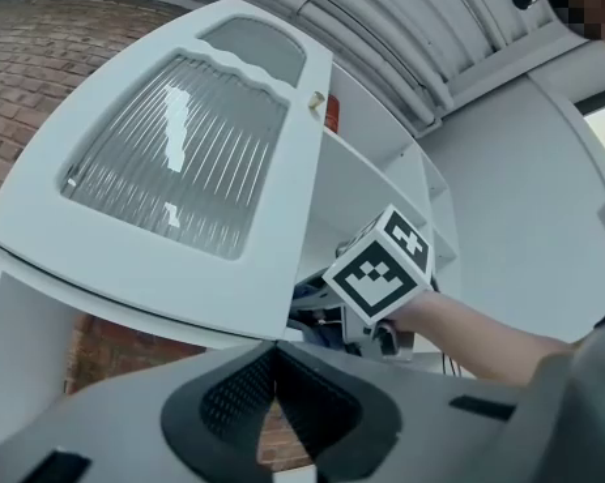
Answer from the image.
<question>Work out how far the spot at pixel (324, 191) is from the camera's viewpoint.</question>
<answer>I'd estimate 0.46 m.</answer>
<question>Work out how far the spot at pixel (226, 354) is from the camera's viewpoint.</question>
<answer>I'd estimate 0.08 m.</answer>
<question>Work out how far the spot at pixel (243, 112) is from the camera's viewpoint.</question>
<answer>I'd estimate 0.21 m.</answer>
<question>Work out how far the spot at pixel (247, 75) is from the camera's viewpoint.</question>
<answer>I'd estimate 0.22 m.</answer>
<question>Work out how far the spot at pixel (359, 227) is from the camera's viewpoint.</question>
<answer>I'd estimate 0.60 m.</answer>
